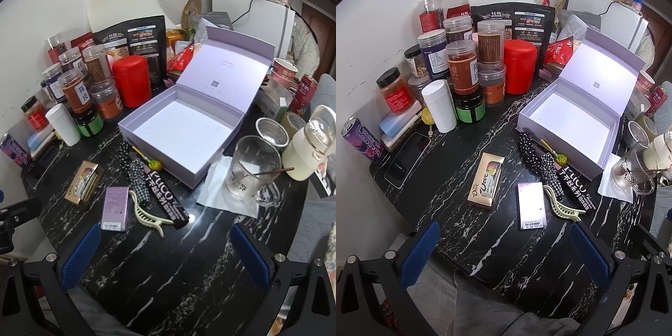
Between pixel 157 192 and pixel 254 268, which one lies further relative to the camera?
pixel 157 192

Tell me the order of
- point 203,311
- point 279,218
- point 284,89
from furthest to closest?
point 284,89, point 279,218, point 203,311

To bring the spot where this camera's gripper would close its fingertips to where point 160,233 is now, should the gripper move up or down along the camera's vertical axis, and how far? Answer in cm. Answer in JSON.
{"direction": "down", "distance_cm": 7.3}

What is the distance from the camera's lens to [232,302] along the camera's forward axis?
195 mm

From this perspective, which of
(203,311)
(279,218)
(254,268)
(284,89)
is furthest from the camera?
(284,89)

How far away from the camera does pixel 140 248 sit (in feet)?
0.873

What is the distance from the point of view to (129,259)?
256 millimetres

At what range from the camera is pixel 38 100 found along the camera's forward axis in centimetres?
33.2

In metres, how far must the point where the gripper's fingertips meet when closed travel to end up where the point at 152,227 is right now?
0.176

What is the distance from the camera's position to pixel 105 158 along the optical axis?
0.381 m

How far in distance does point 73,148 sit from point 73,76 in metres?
0.212

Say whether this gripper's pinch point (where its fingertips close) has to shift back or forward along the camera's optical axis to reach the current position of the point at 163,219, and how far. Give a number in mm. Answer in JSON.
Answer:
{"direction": "forward", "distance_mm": 148}

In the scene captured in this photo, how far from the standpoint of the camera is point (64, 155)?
0.399m

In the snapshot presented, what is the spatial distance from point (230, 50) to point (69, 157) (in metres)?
0.572

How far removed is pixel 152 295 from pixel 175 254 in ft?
0.306

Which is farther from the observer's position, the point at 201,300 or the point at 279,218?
the point at 279,218

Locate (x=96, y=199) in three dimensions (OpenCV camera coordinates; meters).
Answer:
(-0.158, 0.069, 0.322)

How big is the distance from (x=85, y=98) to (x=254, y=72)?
45.6cm

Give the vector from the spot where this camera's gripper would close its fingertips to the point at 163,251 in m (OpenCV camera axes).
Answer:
(-0.008, 0.109, 0.134)

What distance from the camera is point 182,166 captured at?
0.938 ft

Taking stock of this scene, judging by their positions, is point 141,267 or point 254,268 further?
point 141,267

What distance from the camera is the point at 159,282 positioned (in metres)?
0.231

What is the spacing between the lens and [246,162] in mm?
293

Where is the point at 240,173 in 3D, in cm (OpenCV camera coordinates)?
(11.4, 0.8, 23.2)

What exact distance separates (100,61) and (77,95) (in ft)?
0.335

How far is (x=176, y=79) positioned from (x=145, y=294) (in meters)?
0.578

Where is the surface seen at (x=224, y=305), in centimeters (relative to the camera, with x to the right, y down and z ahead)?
(10.5, 24.8, 19.4)
